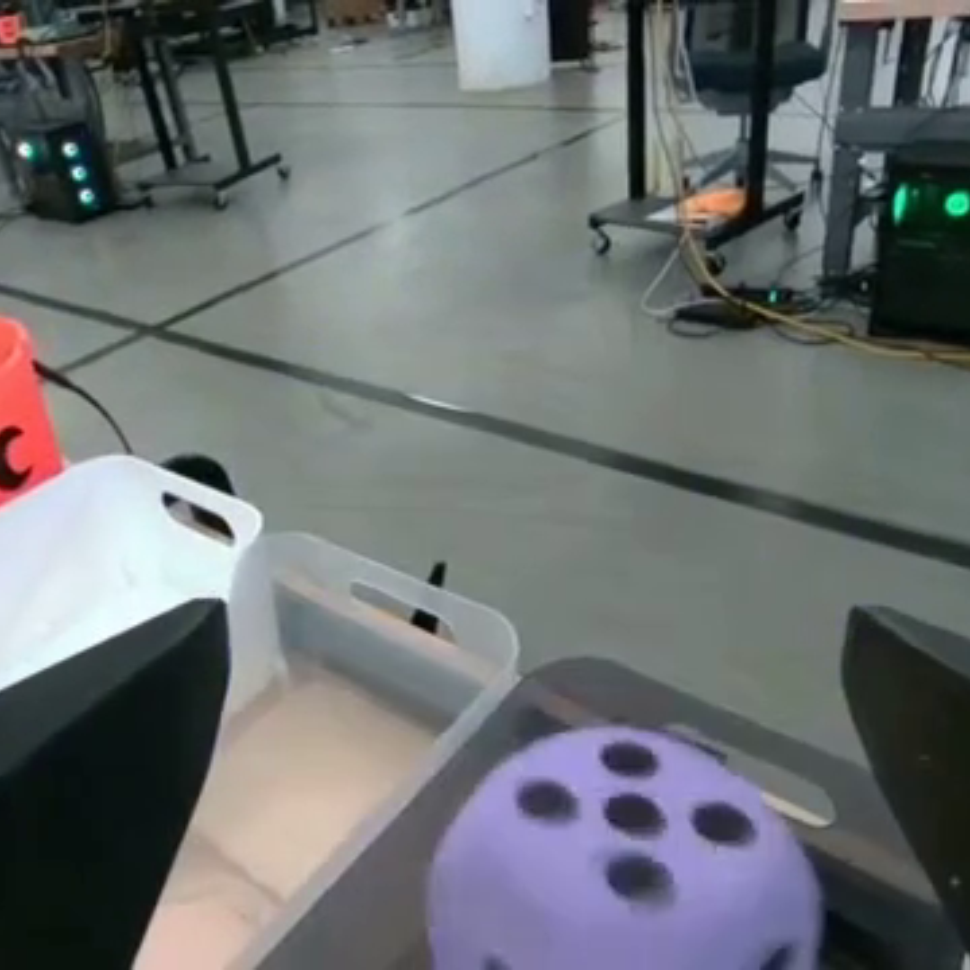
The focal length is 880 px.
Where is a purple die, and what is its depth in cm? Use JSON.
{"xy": [621, 842], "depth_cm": 23.4}
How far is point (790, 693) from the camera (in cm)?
146.8
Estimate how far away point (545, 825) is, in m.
0.240
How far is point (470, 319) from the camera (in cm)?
297.1
